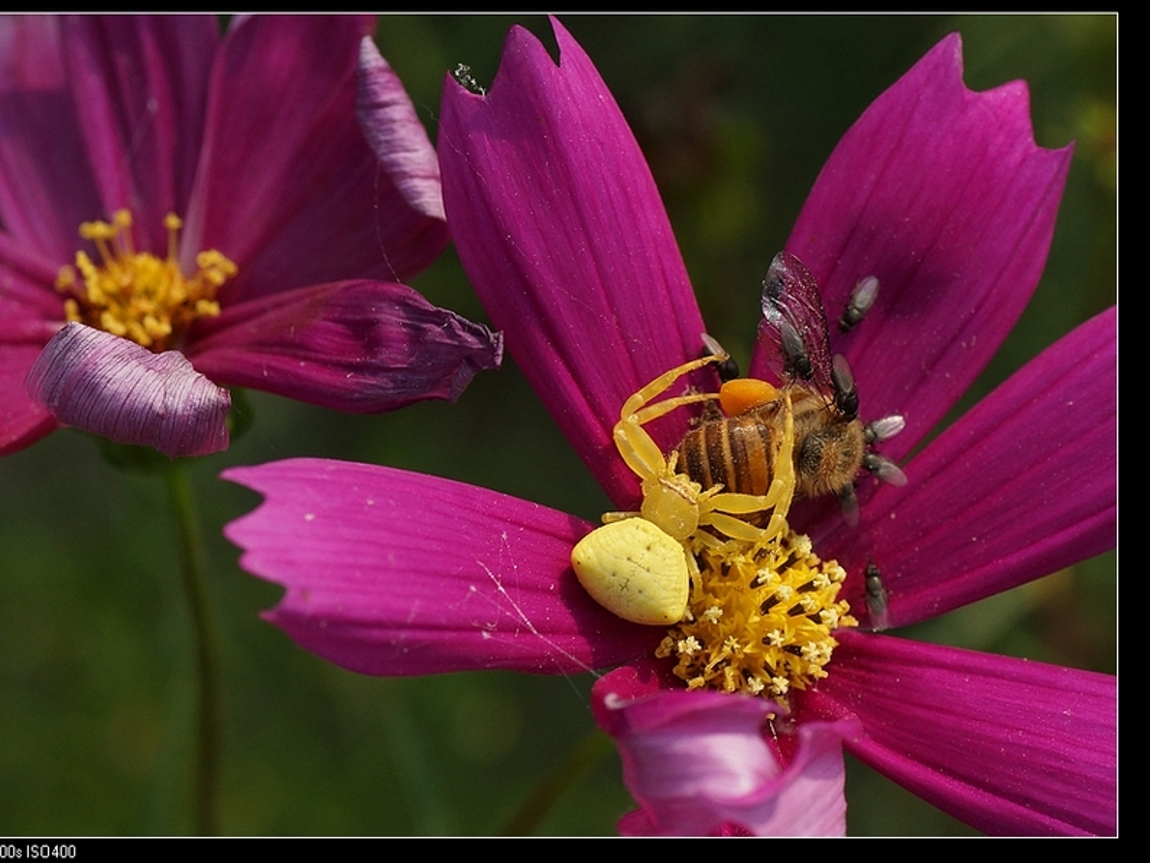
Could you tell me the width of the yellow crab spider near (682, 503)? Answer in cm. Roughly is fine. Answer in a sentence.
It's about 1 cm across.

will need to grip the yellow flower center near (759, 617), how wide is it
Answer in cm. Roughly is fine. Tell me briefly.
Best guess: 1 cm.

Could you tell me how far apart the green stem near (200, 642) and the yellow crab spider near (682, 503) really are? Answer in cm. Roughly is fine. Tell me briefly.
~3 cm

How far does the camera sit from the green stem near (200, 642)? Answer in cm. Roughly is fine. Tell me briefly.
12 cm, roughly.

